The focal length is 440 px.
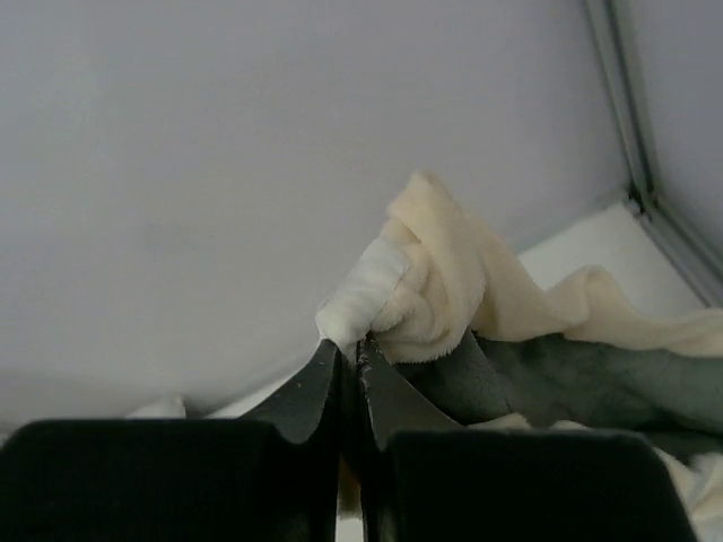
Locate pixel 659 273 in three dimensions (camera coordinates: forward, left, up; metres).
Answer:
(0.509, -0.346, 0.001)

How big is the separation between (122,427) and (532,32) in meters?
0.51

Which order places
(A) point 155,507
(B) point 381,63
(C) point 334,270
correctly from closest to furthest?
(A) point 155,507 → (B) point 381,63 → (C) point 334,270

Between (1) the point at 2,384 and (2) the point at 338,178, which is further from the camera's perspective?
(1) the point at 2,384

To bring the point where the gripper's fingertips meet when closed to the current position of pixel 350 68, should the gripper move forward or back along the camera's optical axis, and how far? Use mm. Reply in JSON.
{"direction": "forward", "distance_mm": 278}

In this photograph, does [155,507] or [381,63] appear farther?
[381,63]

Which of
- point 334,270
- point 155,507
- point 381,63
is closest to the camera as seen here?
point 155,507

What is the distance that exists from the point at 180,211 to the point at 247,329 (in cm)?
26.2

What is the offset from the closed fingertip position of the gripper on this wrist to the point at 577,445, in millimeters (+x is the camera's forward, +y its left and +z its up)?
(-115, -20, 7)

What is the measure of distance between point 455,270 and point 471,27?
1.184 ft

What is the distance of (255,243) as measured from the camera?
1.903ft

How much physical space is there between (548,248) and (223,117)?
0.44m

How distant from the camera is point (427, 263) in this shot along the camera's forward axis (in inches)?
5.89

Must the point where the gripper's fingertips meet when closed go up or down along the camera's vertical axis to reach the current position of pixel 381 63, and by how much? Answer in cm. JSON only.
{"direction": "up", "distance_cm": 22.6}

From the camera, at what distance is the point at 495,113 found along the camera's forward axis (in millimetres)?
495

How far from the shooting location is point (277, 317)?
2.334 ft

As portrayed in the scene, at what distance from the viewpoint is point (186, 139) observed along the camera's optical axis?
1.487 ft

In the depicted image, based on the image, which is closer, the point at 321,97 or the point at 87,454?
the point at 87,454

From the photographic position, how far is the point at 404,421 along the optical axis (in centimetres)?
7.6

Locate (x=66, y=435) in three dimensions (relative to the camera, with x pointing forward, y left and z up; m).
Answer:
(0.034, 0.023, -0.012)

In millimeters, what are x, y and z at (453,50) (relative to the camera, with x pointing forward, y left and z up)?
(432, -91, 221)

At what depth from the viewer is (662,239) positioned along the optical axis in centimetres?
52.6

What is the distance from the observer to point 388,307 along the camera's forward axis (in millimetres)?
137

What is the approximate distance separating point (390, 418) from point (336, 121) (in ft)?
1.43

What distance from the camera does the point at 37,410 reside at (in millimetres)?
814

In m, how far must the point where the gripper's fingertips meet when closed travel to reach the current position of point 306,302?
0.55
